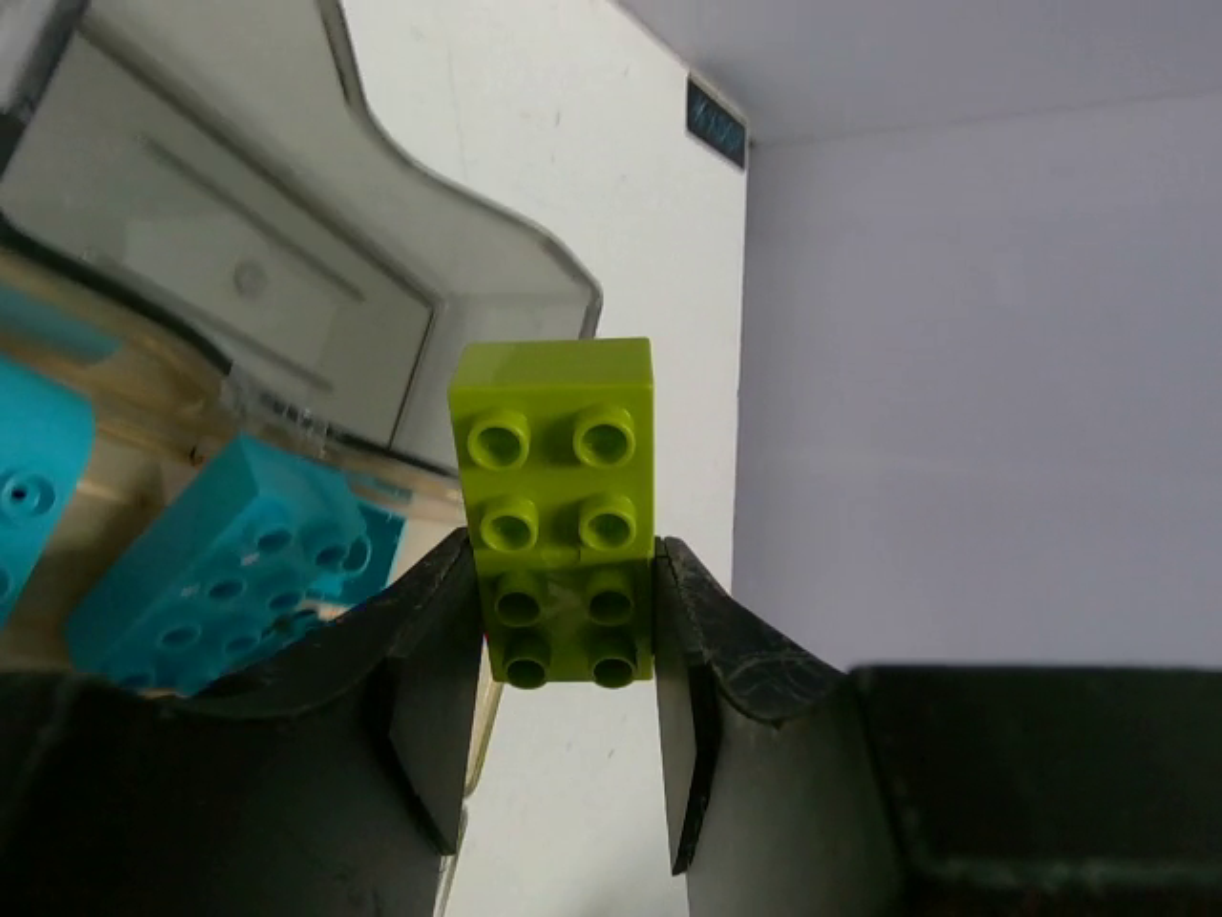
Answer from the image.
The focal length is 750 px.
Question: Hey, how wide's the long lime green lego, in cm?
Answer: 3.0 cm.

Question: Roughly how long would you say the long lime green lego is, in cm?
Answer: 6.2 cm.

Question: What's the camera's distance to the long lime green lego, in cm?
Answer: 11.2 cm.

